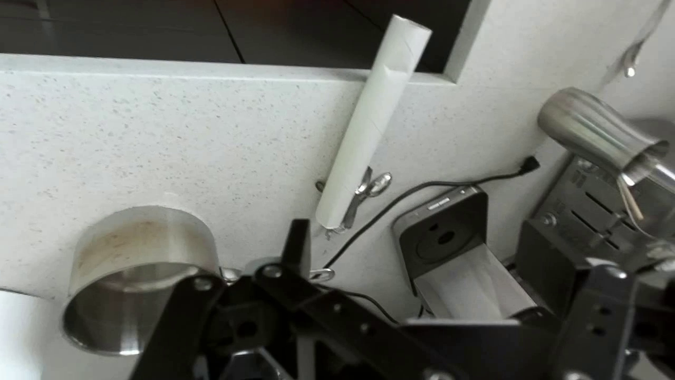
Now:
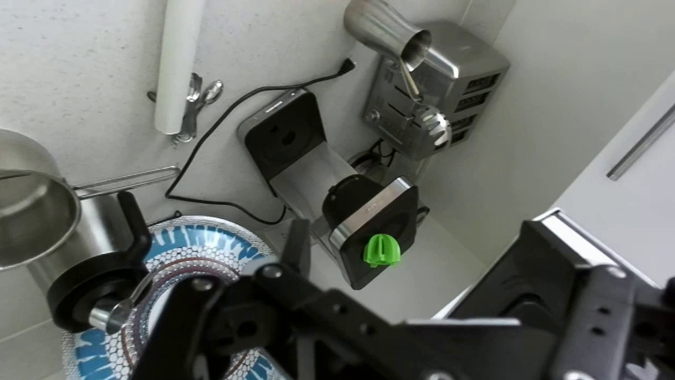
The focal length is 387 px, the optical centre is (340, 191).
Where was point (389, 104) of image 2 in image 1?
[573, 212]
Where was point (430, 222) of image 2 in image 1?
hidden
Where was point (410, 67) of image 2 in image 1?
[629, 181]
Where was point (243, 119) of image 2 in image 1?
[401, 213]
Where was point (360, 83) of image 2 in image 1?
[538, 182]
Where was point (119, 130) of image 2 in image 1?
[280, 216]
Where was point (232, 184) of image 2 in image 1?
[372, 277]
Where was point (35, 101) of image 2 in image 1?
[213, 184]
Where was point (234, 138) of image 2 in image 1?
[388, 231]
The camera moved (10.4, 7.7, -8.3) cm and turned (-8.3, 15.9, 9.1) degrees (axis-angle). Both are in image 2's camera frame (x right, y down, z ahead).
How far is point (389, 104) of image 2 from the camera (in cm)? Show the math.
Same point in image 1: (573, 212)
Lens distortion: small
Without the rotation = (573, 212) rotated by (8.3, -15.9, -9.1) degrees = (442, 131)
Parallax in x = 442 - 389 = 53 px
Pixels from centre = 442 - 340 = 102 px
Depth = (focal length * move right - pixels from centre * move ahead) / parallax = (387 * 10.4 - 102 * (-8.3)) / 53 = (4024.8 - (-846.6)) / 53 = 4871.4 / 53 = 91.9 cm
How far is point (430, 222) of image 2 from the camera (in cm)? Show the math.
Same point in image 1: hidden, so can't triangulate
Depth ≈ 132.8 cm
